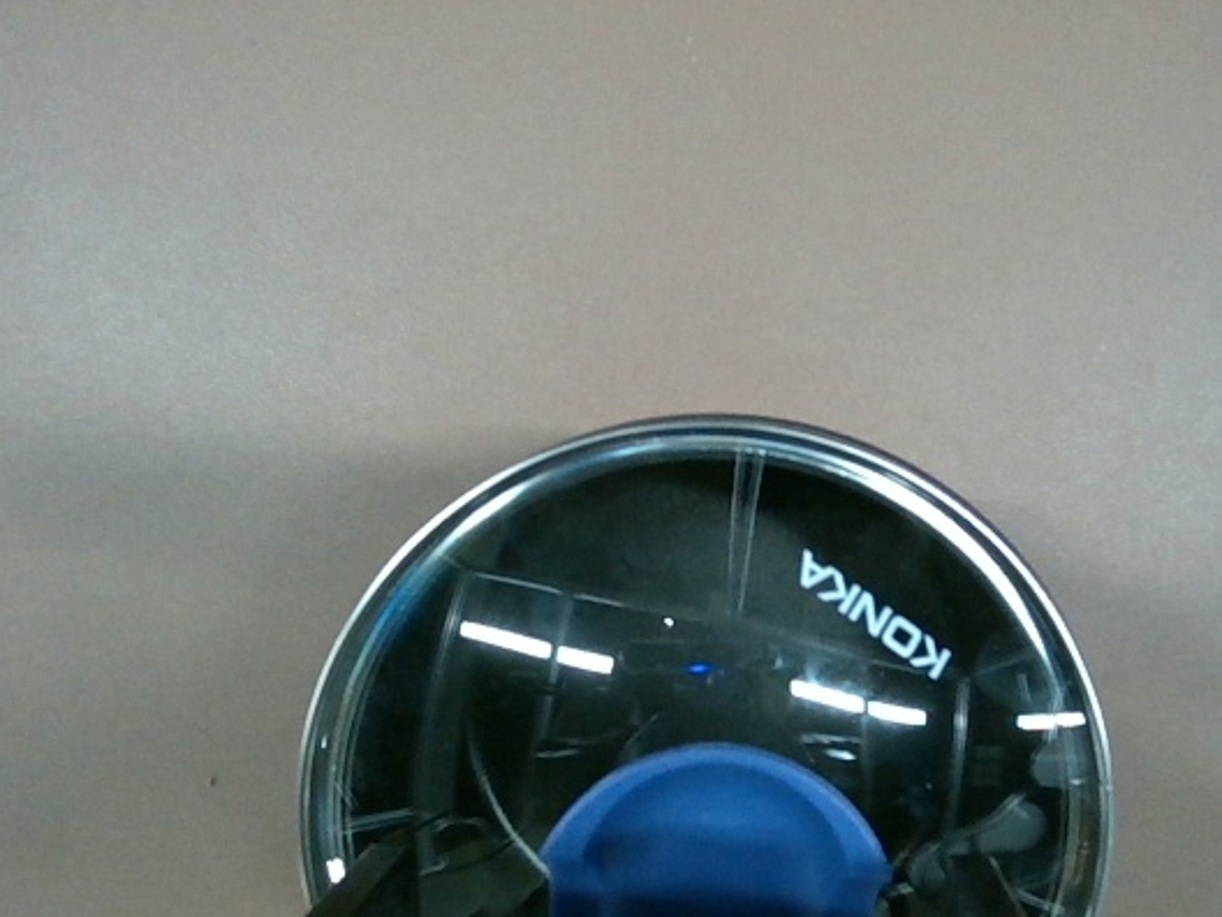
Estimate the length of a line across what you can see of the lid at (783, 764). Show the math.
True span ≈ 16.5 cm
Edge pixels: (302, 764), (1107, 764)
Span in the image = 1107 - 302 = 805 px
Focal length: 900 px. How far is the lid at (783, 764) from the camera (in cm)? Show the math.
Distance = focal length · true span / span in the image = 900 · 16.5 / 805 = 18.4 cm
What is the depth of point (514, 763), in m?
0.203
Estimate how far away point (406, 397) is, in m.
0.262
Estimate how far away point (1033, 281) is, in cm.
26.2
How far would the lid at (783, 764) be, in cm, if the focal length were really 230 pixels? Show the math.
Distance = focal length · true span / span in the image = 230 · 16.5 / 805 = 4.7 cm
